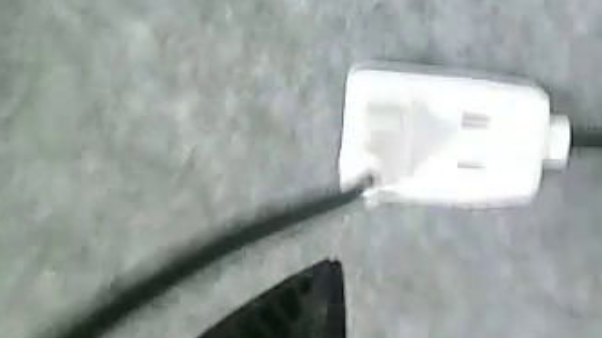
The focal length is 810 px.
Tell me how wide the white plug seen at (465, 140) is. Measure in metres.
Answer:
About 0.033 m.
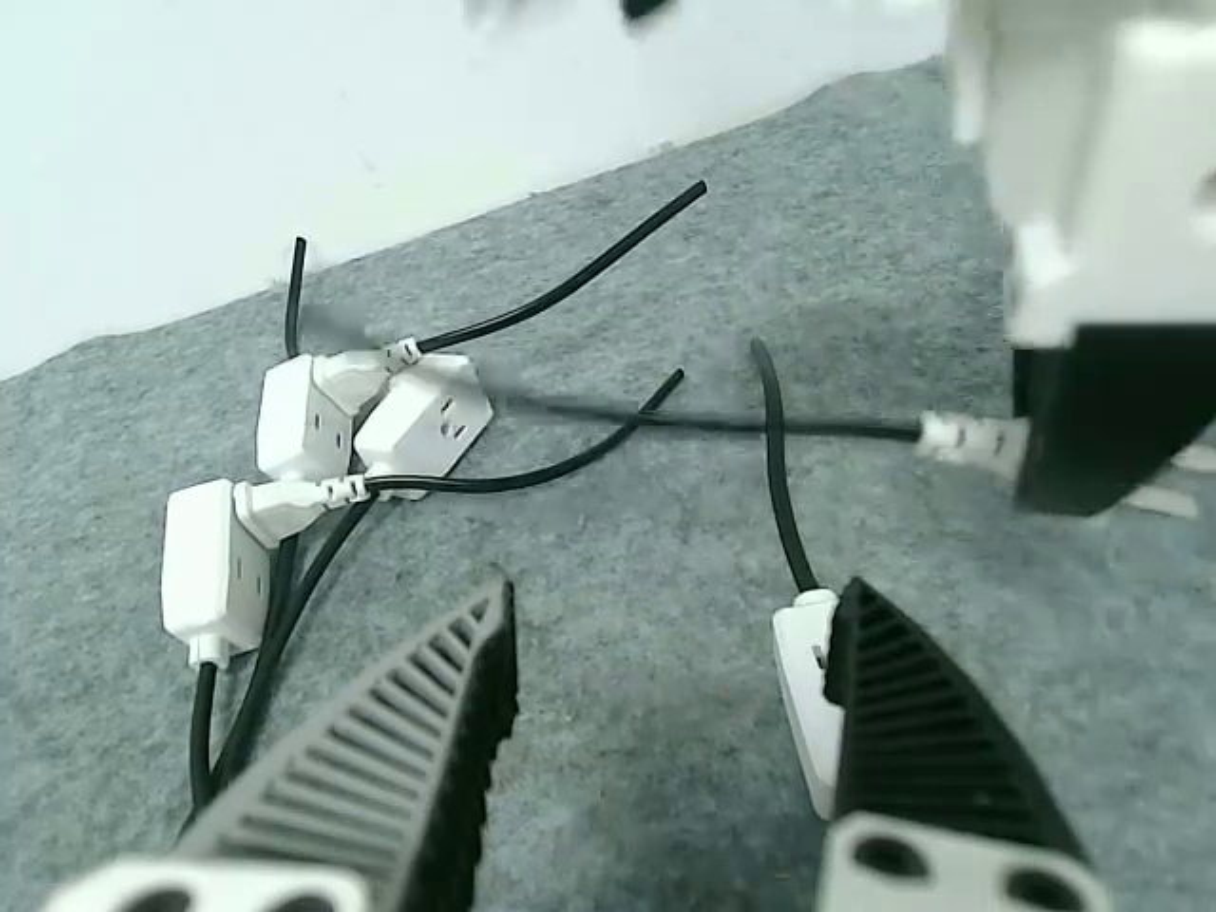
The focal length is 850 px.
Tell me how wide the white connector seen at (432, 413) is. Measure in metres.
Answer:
About 0.034 m.
